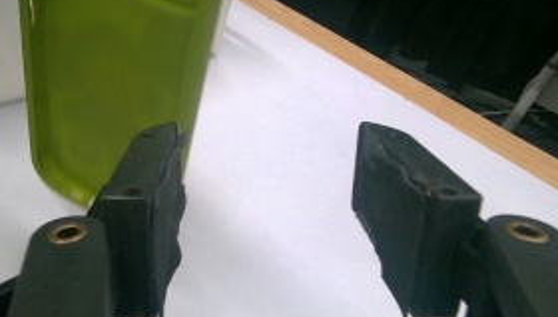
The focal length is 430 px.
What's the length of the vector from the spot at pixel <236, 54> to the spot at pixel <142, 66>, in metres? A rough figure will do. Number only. 0.31
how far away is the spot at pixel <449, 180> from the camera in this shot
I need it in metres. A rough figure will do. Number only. 0.08
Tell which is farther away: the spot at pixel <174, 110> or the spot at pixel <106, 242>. spot at pixel <174, 110>
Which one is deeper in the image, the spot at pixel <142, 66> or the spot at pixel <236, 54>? spot at pixel <236, 54>
